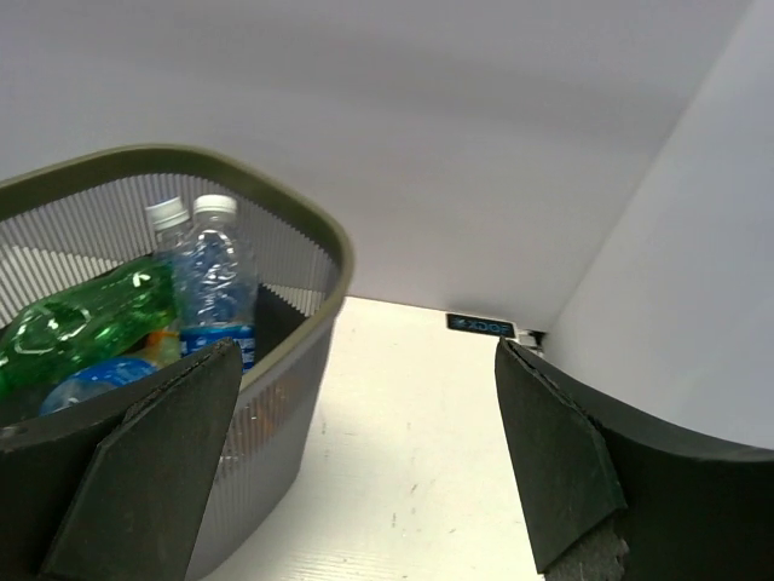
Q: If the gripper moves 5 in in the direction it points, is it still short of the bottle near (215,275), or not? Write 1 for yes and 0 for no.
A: 1
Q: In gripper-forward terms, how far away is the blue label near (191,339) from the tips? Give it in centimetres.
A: 11.8 cm
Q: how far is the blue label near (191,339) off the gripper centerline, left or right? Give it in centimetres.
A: 14.2 cm left
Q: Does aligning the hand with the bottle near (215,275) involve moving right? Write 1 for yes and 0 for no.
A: 0
